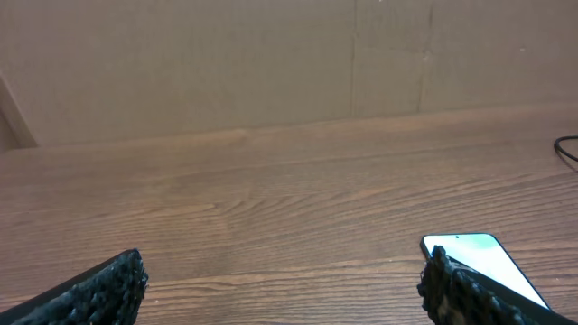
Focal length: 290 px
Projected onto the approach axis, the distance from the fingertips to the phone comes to 151mm.
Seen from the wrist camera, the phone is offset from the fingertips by 186mm right.
